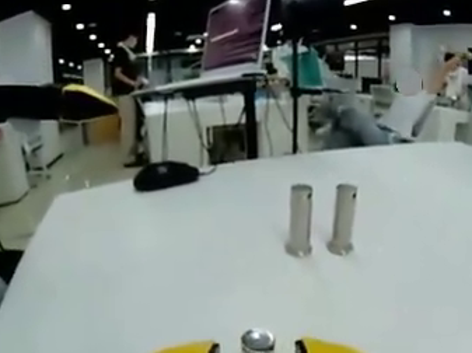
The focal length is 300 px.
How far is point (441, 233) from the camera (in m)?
0.292
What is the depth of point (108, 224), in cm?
34.4
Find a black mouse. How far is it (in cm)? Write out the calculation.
Pixel: (157, 175)
Opposite edges: (133, 179), (198, 170)
Apparent size = √((198 - 133)² + (179 - 170)²) = 66 px
True size ≈ 10.7 cm
Depth = focal length × true size / apparent size = 300 × 10.7 / 66 = 48.6 cm
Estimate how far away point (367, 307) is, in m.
0.202
